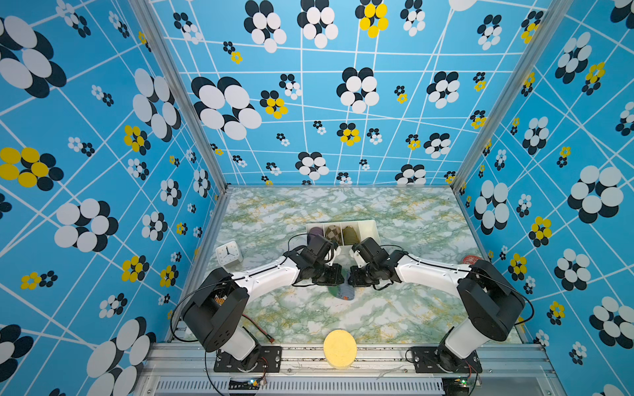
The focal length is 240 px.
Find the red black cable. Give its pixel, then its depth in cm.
(270, 338), 78.9 cm
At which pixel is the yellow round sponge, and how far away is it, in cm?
(340, 347), 74.6 cm
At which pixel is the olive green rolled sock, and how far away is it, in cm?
(350, 237), 97.3 cm
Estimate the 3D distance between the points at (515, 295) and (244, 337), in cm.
59.7
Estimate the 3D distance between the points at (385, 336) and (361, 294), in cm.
15.3
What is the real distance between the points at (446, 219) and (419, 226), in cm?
14.0
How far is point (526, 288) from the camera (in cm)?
83.6
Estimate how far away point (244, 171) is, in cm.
119.7
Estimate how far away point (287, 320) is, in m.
0.827
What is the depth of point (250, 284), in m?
0.488
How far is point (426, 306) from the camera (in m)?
0.858
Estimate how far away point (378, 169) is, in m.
1.201
